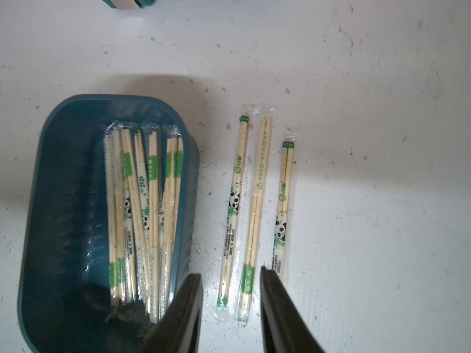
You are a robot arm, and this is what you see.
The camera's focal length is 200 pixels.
**The smooth plastic tray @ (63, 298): lateral and vertical shift needed to align the TCP? Report lengths in cm. Roughly is fine.**
Left 19 cm, down 14 cm.

**6 cm forward along the gripper axis — would that still leave it short of the smooth plastic tray? Reply YES or NO.**
YES.

